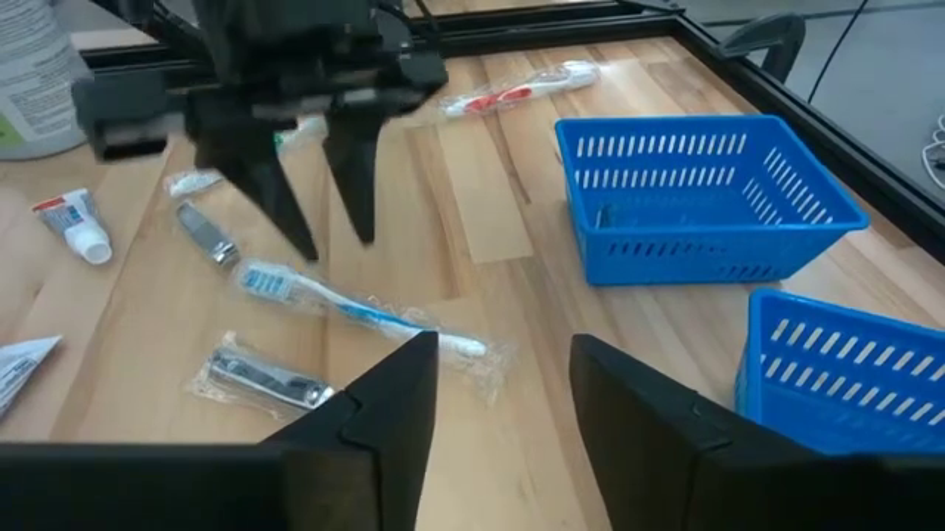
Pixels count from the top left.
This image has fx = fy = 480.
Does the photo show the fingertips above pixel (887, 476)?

Yes

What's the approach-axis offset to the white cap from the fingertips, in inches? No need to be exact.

About 8 inches

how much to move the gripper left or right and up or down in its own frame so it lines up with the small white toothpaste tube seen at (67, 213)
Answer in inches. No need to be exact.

Left by 12 inches, down by 1 inch

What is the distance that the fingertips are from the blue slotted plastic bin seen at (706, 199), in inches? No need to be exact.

About 12 inches

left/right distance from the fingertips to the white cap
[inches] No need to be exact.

Left by 10 inches

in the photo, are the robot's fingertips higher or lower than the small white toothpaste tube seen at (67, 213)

Lower

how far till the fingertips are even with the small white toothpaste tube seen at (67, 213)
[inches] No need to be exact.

About 9 inches

